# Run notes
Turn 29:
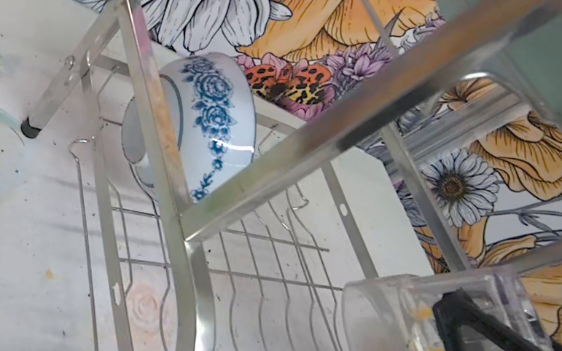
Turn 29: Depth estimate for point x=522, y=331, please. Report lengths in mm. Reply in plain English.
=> 344 millimetres from the camera.
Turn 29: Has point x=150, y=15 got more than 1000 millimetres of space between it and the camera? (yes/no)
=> No.
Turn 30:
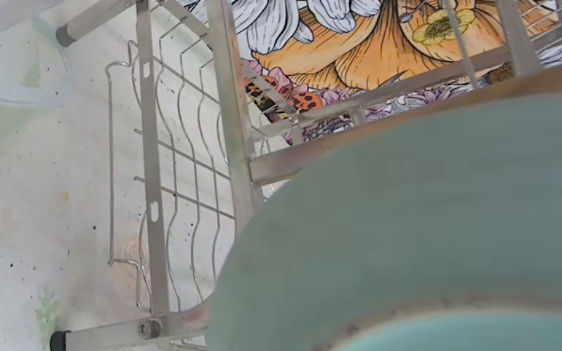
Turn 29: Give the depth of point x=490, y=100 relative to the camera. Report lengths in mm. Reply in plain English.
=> About 930 millimetres.
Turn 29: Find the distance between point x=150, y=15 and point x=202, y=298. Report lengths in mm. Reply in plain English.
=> I'd say 460 millimetres.
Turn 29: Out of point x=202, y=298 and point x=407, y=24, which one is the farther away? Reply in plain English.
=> That would be point x=407, y=24.
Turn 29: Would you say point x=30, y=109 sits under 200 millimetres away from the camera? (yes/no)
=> No.
